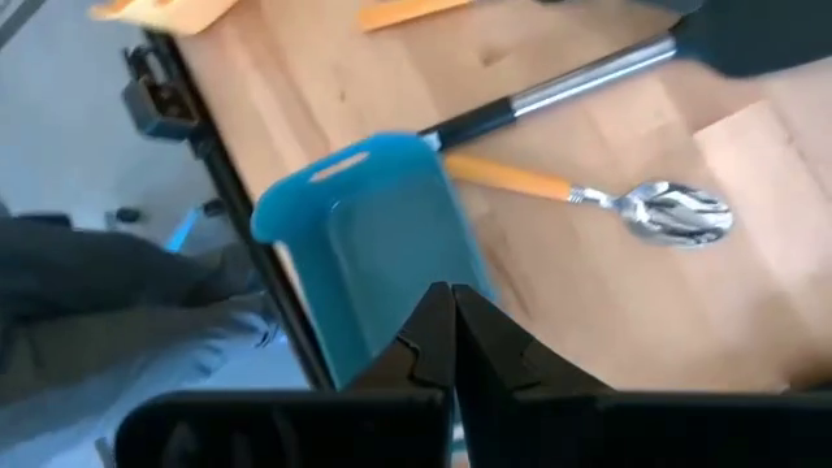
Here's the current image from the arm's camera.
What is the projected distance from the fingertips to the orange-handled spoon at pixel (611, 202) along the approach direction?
The orange-handled spoon at pixel (611, 202) lies ahead of the gripper tips, along the gripper axis, by 19 cm.

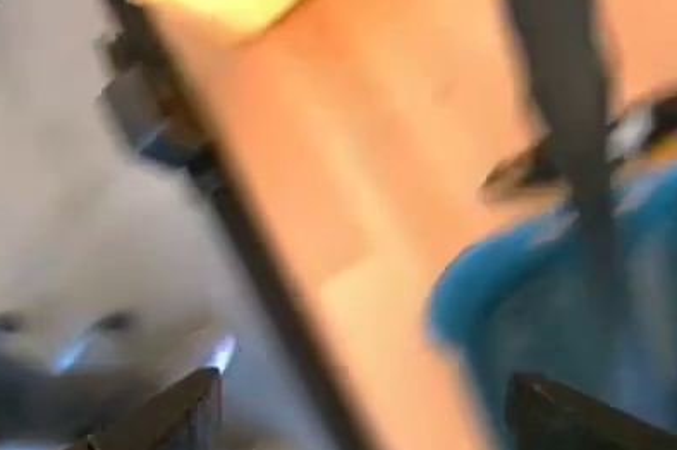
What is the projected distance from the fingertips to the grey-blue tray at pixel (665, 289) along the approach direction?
The grey-blue tray at pixel (665, 289) lies ahead of the gripper tips, along the gripper axis, by 14 cm.

